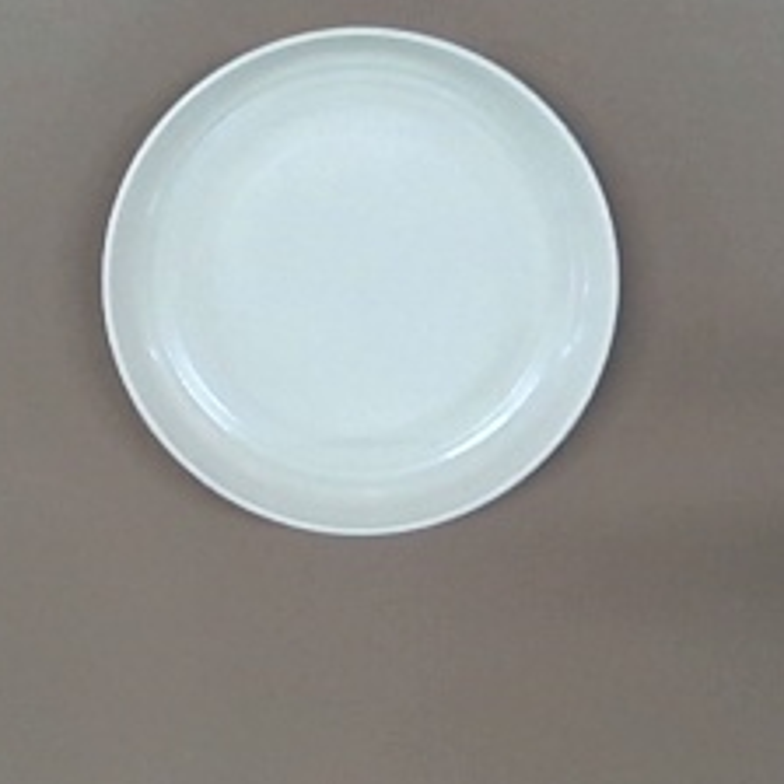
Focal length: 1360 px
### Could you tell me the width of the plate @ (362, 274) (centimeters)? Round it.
20 centimeters

